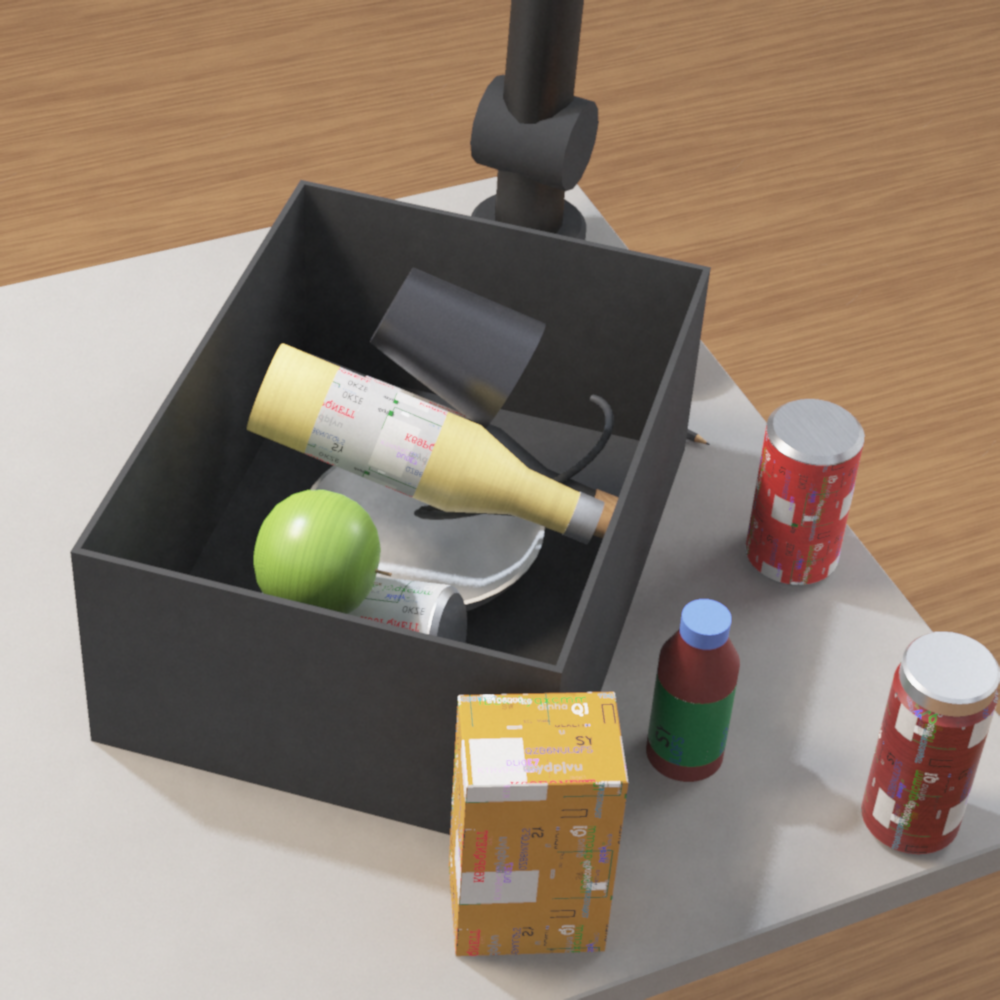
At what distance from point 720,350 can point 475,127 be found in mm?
1199

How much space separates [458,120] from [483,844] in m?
2.114

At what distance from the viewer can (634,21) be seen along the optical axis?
137.01 inches

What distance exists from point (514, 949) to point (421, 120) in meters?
2.073

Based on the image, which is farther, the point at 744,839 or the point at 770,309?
the point at 770,309

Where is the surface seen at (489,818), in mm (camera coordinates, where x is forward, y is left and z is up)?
(1264, 6, -177)

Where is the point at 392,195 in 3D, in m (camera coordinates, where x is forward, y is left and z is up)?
(3.120, 0.147, 0.417)

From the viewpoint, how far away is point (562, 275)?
5.284ft

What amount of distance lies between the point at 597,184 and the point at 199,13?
0.711 m

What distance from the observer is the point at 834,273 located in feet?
9.980

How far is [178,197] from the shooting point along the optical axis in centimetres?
309.1

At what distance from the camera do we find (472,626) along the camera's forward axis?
154.5 cm

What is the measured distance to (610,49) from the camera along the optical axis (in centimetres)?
341.9

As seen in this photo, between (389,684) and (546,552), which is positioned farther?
(546,552)

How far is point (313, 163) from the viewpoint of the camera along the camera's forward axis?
10.384ft

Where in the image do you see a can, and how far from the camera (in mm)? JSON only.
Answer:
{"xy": [803, 491], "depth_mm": 1528}

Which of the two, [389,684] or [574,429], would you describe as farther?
[574,429]

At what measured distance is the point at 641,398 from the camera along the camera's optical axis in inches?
65.53
